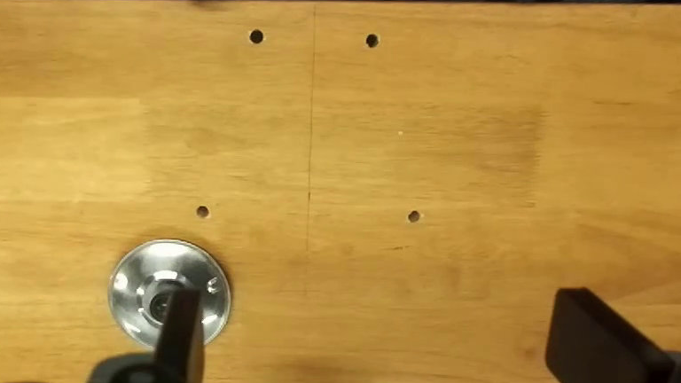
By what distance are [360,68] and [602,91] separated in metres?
0.171

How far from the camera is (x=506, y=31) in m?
0.473

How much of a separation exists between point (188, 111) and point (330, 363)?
0.230 metres

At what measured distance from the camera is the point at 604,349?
0.143 metres

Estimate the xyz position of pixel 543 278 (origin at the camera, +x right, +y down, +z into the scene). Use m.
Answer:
(0.155, 0.068, 0.520)

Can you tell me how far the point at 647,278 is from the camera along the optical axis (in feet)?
1.729

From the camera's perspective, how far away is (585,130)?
49.5 centimetres

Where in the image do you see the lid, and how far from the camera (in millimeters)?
[135,277], 479 millimeters

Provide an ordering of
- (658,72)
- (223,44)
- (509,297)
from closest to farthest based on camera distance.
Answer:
(223,44)
(658,72)
(509,297)

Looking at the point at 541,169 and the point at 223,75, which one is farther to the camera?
the point at 541,169

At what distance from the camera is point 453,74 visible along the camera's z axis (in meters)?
0.476

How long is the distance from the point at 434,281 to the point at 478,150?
105 millimetres

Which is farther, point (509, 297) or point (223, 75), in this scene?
point (509, 297)

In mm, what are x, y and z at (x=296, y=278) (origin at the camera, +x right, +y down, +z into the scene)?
(-34, 68, 503)

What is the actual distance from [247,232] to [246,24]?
5.94 inches

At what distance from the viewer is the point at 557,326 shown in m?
0.165

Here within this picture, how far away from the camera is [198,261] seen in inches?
18.90

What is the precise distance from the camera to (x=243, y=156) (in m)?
0.477
